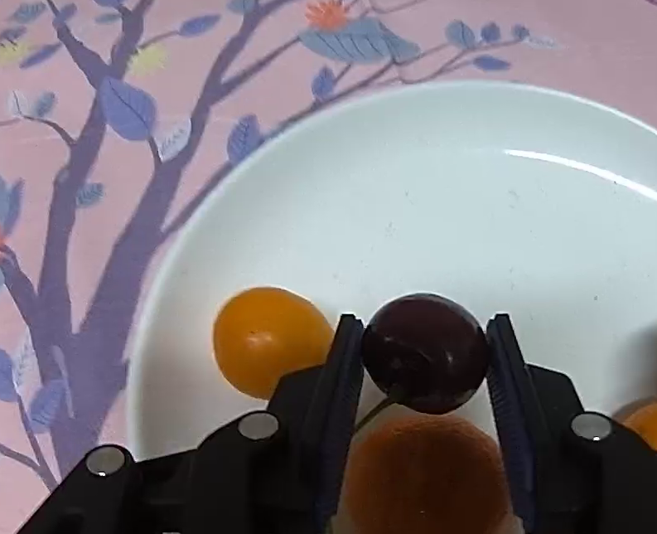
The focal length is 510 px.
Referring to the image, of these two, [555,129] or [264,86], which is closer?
[555,129]

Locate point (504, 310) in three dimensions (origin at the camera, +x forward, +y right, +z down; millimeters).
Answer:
(182, 65, 17)

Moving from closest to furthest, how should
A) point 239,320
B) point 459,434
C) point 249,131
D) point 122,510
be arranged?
point 122,510 < point 459,434 < point 239,320 < point 249,131

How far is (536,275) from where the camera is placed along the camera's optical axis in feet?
0.618

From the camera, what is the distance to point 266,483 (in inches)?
2.98

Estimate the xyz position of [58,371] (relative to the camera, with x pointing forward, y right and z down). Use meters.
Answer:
(0.180, -0.109, 0.044)

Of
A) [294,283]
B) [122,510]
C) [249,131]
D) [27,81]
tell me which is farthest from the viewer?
[27,81]

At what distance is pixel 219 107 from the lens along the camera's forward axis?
0.808 ft

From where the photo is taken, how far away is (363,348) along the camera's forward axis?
0.374ft

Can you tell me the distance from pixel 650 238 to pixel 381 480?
0.514 ft

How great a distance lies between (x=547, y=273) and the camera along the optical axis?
0.618 ft

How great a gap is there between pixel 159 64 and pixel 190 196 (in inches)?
3.87

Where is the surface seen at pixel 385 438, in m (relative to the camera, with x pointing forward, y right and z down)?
(0.126, 0.013, 0.044)

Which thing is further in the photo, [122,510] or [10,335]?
[10,335]

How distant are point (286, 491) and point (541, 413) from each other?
0.046m

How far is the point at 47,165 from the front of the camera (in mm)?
233

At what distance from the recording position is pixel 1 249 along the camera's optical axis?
0.211 metres

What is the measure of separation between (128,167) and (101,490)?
7.48 inches

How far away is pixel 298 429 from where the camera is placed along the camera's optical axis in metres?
0.087

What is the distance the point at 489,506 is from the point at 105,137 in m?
0.234

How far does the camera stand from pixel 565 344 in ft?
0.569

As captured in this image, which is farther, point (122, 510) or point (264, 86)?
point (264, 86)

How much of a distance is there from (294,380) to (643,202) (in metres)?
0.178
